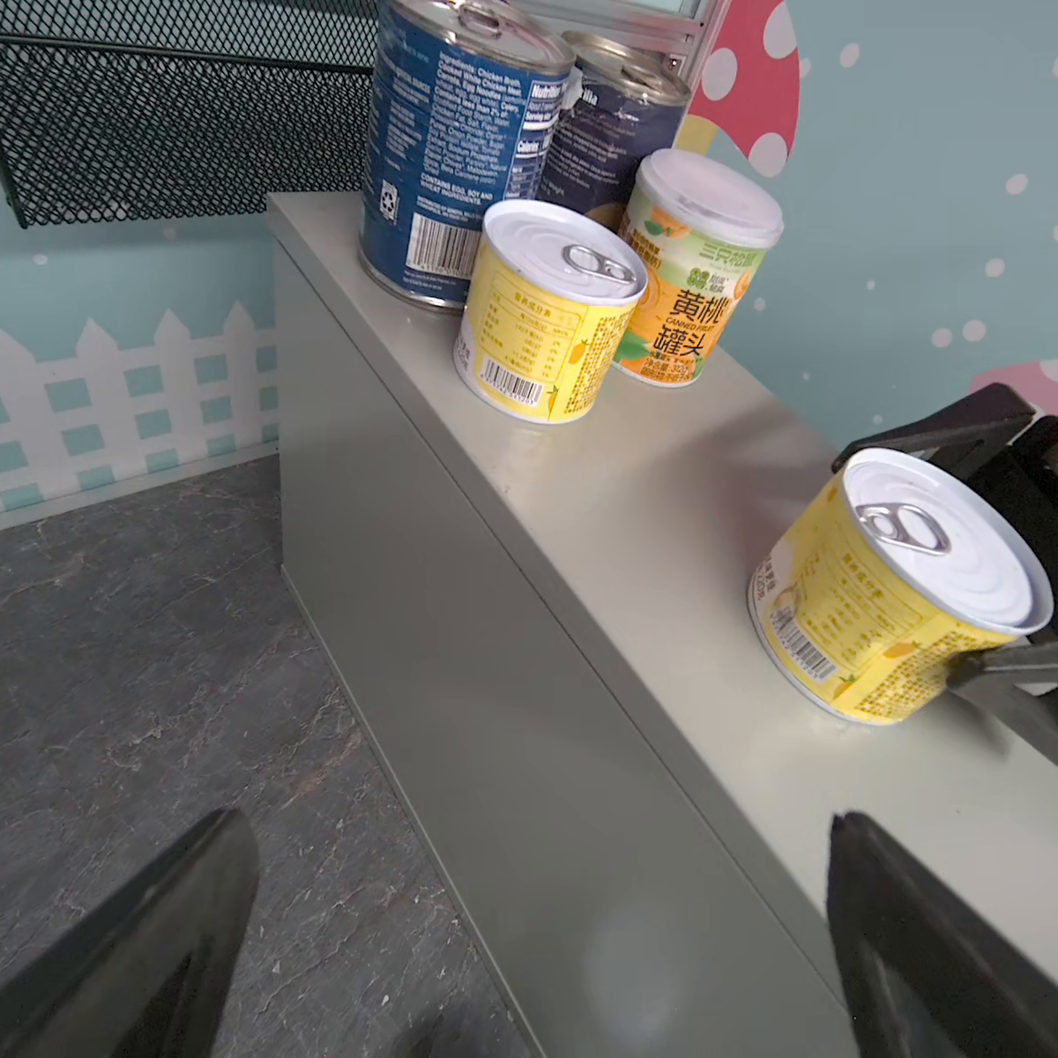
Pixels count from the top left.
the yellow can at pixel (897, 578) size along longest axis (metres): 0.090
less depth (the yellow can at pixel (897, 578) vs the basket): yellow can
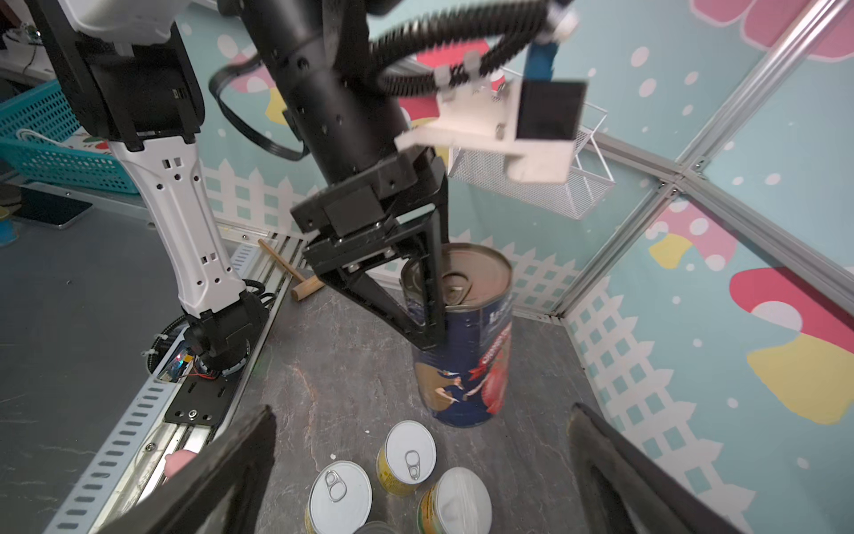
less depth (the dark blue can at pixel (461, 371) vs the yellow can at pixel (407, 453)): dark blue can
